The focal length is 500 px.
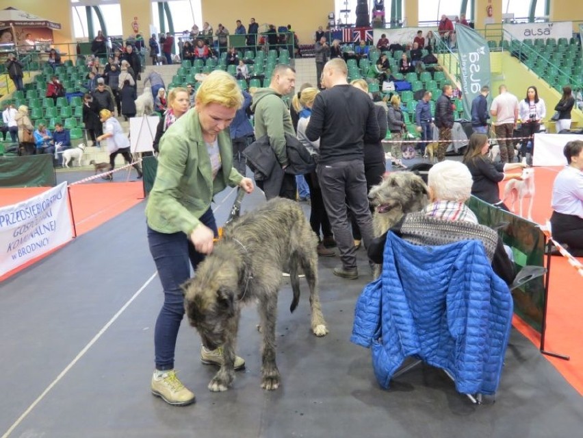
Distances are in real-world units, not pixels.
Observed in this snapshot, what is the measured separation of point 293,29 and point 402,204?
19.7 metres

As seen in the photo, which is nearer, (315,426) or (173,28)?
(315,426)

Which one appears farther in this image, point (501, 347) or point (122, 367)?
point (122, 367)

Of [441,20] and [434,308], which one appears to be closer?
[434,308]

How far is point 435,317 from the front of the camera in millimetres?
2488

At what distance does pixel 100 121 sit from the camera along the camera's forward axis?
13555 millimetres

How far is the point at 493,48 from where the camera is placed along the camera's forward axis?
1736cm

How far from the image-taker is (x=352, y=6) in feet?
69.5

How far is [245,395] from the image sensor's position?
2719 mm

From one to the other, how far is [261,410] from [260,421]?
0.33ft

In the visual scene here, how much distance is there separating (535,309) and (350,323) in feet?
4.01

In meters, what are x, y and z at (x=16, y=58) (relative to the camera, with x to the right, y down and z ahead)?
(-9.40, -5.47, 17.08)

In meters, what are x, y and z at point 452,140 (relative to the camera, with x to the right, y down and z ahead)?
(3.77, -1.84, 11.70)

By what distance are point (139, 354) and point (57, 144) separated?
11.7m

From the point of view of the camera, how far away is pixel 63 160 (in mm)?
13008

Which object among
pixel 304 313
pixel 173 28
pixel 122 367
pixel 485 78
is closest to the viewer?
pixel 122 367

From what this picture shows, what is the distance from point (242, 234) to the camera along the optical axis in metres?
2.67

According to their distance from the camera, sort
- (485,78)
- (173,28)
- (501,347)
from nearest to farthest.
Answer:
1. (501,347)
2. (485,78)
3. (173,28)

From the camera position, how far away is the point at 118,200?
8367 millimetres

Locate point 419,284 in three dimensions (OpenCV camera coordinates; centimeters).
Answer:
(63, 32, 245)

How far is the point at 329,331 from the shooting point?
3453 millimetres

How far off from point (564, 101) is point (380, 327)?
10951mm

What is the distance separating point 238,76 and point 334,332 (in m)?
13.6
